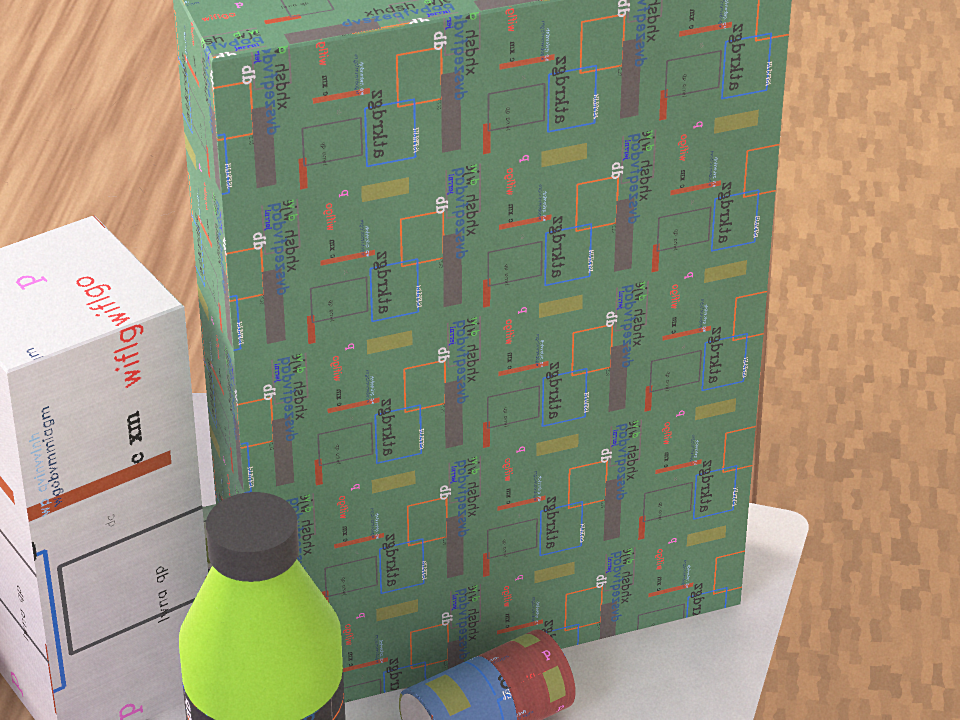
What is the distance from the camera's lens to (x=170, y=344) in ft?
2.933

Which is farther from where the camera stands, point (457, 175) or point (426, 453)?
point (426, 453)

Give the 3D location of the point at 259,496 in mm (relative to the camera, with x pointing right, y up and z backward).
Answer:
(-73, -45, -838)

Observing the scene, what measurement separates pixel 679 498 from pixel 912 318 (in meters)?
1.640

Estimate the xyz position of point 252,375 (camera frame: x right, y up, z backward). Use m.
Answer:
(-0.080, -0.005, -0.884)

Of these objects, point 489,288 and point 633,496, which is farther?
point 633,496

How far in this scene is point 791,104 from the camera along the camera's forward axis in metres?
2.918

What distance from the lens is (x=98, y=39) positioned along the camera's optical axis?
1408 millimetres

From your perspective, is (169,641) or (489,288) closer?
(489,288)

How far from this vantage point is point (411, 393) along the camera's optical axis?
914 mm

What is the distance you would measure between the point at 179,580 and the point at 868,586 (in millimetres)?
1393

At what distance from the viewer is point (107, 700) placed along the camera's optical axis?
97.0 centimetres

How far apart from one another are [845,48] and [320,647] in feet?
7.471

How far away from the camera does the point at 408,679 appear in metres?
1.000

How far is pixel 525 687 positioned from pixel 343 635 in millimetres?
73

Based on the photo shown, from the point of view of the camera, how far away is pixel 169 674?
0.983 metres

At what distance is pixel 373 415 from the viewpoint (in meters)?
0.914
